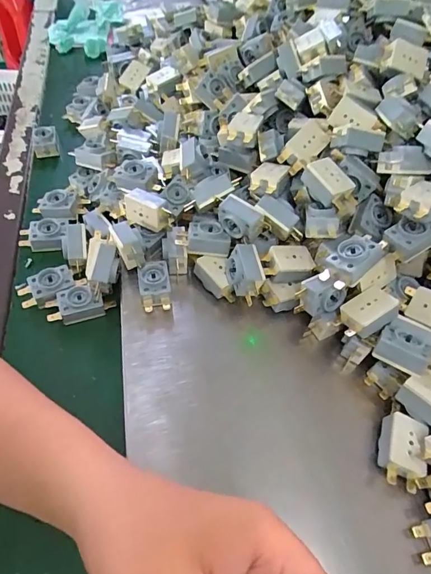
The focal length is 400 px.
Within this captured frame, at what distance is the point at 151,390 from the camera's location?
30.4 centimetres

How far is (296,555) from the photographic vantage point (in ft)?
0.58

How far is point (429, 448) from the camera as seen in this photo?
0.27 metres

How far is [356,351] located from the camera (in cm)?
32.4

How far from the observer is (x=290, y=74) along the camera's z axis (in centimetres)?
41.3

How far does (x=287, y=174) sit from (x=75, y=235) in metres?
0.21

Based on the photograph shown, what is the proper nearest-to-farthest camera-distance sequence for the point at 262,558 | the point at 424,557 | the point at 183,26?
the point at 262,558
the point at 424,557
the point at 183,26

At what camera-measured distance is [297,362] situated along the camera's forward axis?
35.1 centimetres

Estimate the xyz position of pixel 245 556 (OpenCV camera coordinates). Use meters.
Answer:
(0.013, 0.119, 0.177)

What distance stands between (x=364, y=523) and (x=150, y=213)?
0.28m

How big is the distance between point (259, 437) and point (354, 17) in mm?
466

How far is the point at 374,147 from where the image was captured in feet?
1.13

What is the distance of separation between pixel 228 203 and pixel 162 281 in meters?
0.09

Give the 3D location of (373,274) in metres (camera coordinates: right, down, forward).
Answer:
(0.128, -0.010, 0.326)

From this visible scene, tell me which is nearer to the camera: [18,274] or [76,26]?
[18,274]

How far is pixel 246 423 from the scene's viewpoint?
0.980 feet

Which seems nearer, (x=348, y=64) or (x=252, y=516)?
(x=252, y=516)

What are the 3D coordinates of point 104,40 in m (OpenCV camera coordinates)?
(-0.177, -0.395, 0.643)

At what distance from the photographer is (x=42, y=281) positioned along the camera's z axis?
0.36m

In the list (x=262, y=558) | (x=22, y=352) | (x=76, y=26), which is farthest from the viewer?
(x=76, y=26)

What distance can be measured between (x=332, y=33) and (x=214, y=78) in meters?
0.13

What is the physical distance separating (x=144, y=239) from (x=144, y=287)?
0.06m

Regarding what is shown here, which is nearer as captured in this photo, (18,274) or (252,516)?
(252,516)
